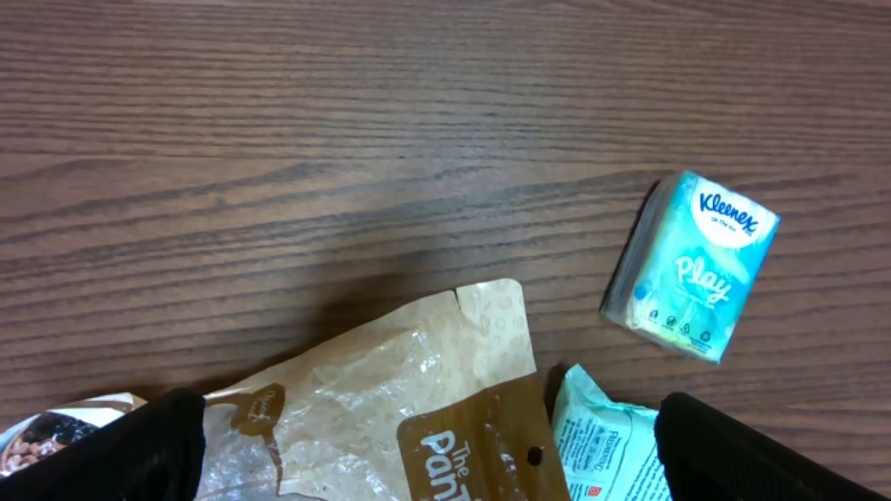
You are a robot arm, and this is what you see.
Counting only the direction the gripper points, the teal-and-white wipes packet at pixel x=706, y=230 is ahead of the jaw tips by 4.4 in.
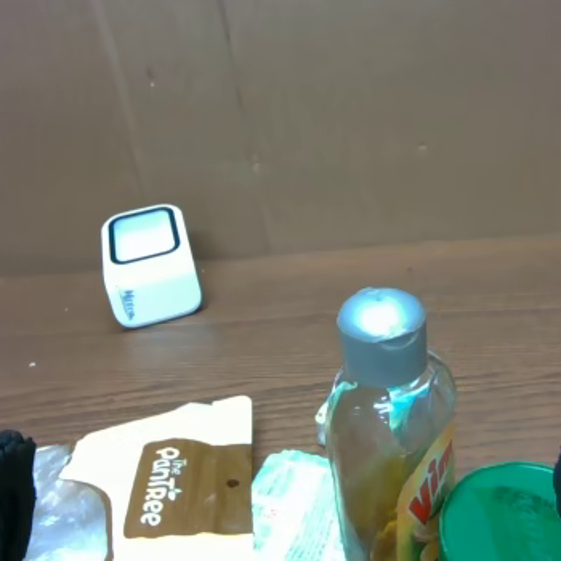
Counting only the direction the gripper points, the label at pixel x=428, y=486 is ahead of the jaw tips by 2.9 in.
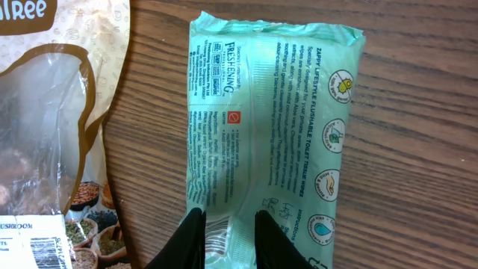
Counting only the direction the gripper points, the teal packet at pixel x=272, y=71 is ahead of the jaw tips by 0.9 in.
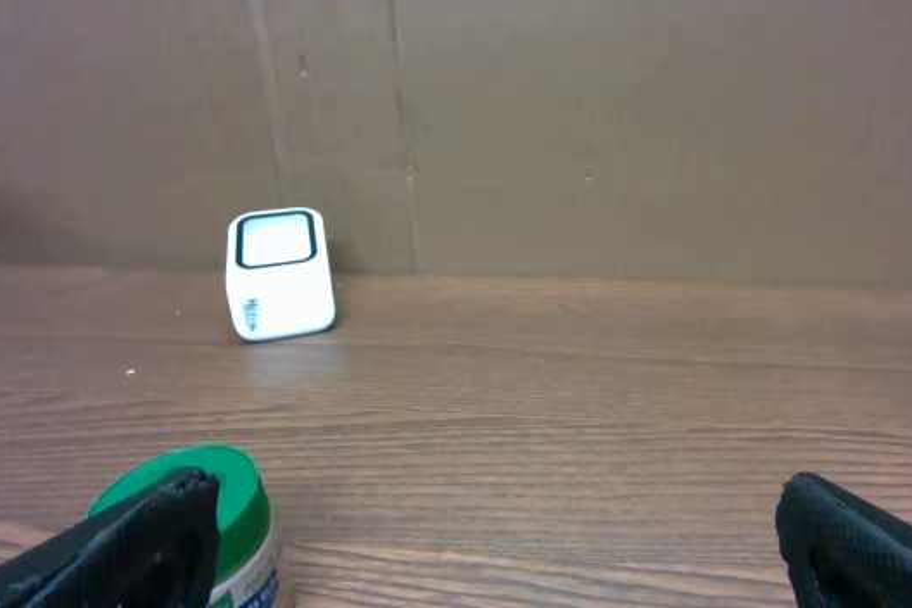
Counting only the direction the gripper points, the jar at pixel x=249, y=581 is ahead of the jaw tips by 3.5 in.
